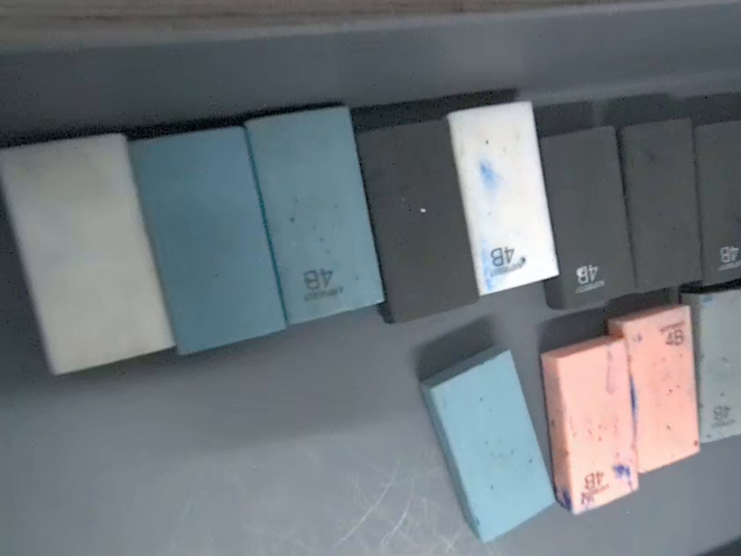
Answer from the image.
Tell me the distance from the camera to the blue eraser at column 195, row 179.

Close to 12.8 centimeters.

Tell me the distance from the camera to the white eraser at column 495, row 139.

Close to 15.1 centimeters.

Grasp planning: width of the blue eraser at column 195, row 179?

Just about 2.4 centimeters.

